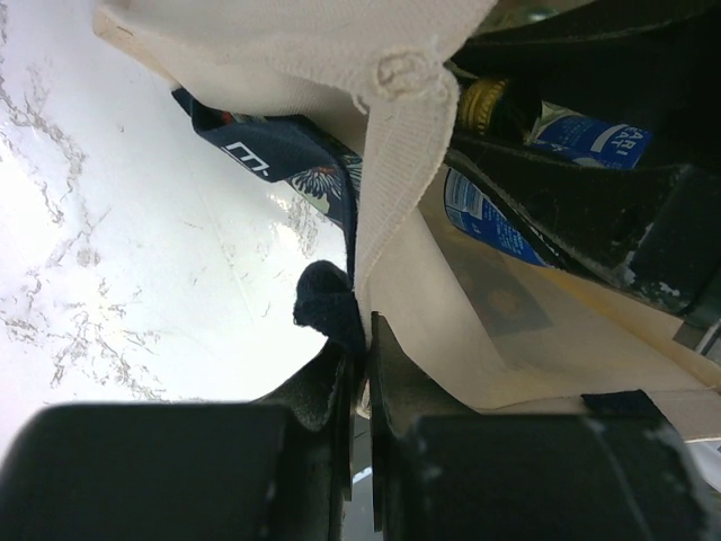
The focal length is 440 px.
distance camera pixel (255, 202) About 0.313 meters
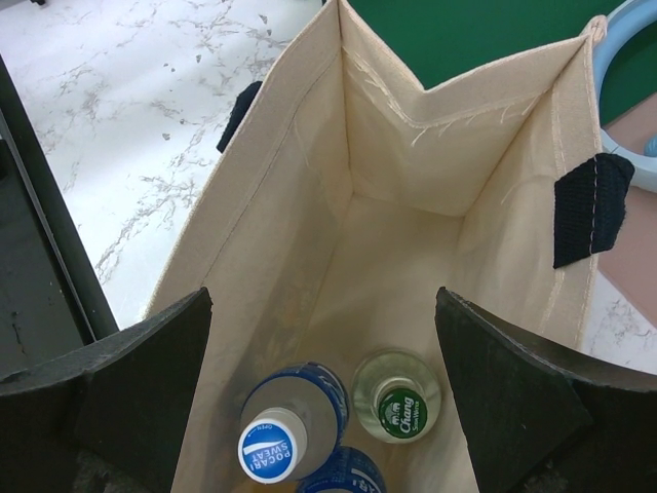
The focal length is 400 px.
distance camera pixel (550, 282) About 0.168 meters
